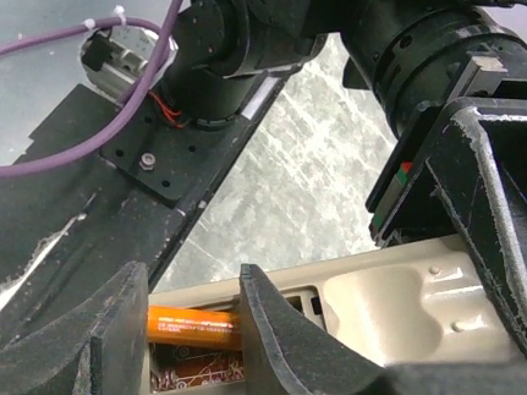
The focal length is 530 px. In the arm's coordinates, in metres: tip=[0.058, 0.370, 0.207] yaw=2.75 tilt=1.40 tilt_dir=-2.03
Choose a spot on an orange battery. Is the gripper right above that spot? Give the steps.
Orange battery: pixel (182, 327)
Going straight down, the gripper lands at: (183, 288)
Offset right in the picture ≈ -0.002 m
Offset up in the picture ≈ -0.014 m
Picture right, in the arm's axes = (cos(yaw), sin(yaw)) = (cos(2.75), sin(2.75)) = (-0.924, 0.382)
Picture up, in the arm's axes = (-sin(yaw), cos(yaw)) = (-0.382, -0.924)
Move = offset right × picture right + offset up × picture up = -0.002 × (-0.924, 0.382) + (-0.014) × (-0.382, -0.924) = (0.007, 0.012) m
Target = tip + move = (0.058, 0.370) + (0.007, 0.012) = (0.065, 0.382) m
Length of the move = √(0.007² + 0.012²) = 0.014 m
Lined up (within 0.02 m)? 0.014 < 0.02, so yes
